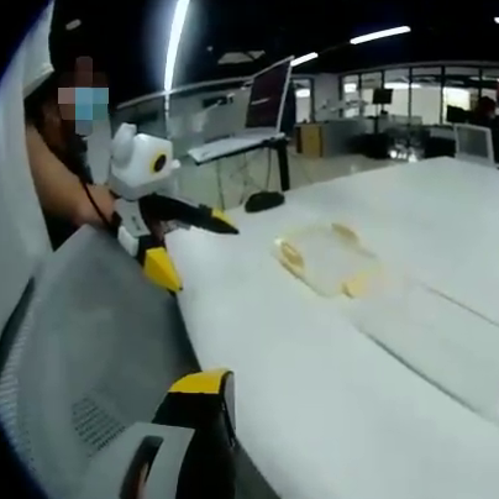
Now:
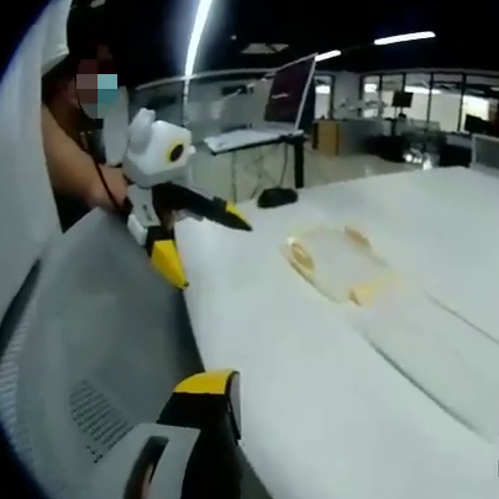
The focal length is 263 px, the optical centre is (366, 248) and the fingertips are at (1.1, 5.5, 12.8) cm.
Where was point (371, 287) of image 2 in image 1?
[361, 279]
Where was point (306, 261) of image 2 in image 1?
[297, 259]
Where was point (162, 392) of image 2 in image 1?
[159, 397]
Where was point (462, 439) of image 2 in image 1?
[466, 423]
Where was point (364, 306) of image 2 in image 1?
[357, 299]
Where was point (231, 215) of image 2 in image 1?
[217, 220]
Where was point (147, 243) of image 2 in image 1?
[139, 253]
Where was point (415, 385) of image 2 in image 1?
[416, 373]
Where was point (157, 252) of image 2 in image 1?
[149, 261]
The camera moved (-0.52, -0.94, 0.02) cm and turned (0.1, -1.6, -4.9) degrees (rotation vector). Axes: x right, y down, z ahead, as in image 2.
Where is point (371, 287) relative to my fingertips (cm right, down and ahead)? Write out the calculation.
Match in image 1: (361, 279)
Lens distortion: small
Without the rotation = (361, 279) rotated by (-0.1, 1.6, 4.9) degrees = (366, 279)
Disparity in y = 279 - 287 = -8 px, too small to triangulate
Depth by eye ≈ 34.5 cm
Right of the camera = (x - centre x) * depth / focal length = (371 - 366) * 34.5 / 263 = 0.7 cm
Down from the camera = (y - centre y) * depth / focal length = (287 - 248) * 34.5 / 263 = 5.1 cm
Offset = (right, down, depth) - fingertips = (0.7, 5.1, 34.5) - (1.1, 5.5, 12.8) = (-0.4, -0.4, 21.7) cm
Would closing now pinch that exact spot? no
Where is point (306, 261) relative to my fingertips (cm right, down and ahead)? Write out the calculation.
Match in image 1: (297, 259)
Lens distortion: small
Without the rotation = (297, 259) rotated by (-0.1, 1.6, 4.9) degrees = (304, 254)
Disparity in y = 254 - 261 = -7 px, too small to triangulate
Depth by eye ≈ 35.2 cm
Right of the camera = (x - centre x) * depth / focal length = (306 - 366) * 35.2 / 263 = -8.0 cm
Down from the camera = (y - centre y) * depth / focal length = (261 - 248) * 35.2 / 263 = 1.7 cm
Offset = (right, down, depth) - fingertips = (-8.0, 1.7, 35.2) - (1.1, 5.5, 12.8) = (-9.1, -3.8, 22.4) cm
Would closing now pinch that exact spot? no
